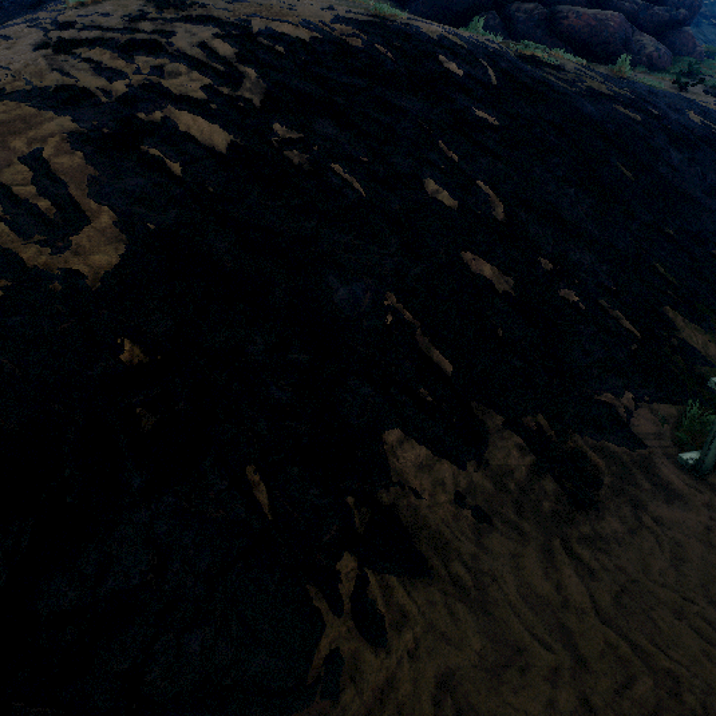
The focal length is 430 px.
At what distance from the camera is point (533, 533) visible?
2.88 metres

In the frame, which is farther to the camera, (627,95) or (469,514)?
(627,95)

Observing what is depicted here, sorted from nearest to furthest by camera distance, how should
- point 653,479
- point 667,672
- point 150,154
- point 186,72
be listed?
point 667,672 → point 653,479 → point 150,154 → point 186,72

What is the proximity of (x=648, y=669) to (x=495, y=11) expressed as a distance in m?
17.7

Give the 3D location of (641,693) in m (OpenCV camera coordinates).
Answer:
(1.42, 1.67, 2.20)

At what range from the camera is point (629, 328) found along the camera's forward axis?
15.1 ft

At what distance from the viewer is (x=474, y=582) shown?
258 cm

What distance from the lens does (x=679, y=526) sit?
120 inches

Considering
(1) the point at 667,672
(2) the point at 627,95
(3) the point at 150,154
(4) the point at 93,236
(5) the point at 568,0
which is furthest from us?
(5) the point at 568,0

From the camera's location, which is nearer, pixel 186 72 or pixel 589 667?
pixel 589 667

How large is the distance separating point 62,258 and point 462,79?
6.46 metres

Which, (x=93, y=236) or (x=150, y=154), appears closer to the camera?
(x=93, y=236)

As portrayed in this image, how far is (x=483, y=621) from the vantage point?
2464 mm

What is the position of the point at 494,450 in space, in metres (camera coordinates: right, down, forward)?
(1.02, 0.68, 3.19)

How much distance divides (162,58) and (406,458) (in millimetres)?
5453

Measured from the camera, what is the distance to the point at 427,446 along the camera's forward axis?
120 inches

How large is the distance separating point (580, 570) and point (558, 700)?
784 millimetres

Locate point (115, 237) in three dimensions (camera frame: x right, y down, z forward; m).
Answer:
(-1.77, -0.89, 3.12)

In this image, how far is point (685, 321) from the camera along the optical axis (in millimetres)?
5142

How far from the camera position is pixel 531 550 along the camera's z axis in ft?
9.12

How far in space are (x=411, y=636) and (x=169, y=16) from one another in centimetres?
810

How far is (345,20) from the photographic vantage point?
6.94 m

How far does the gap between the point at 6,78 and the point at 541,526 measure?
637cm
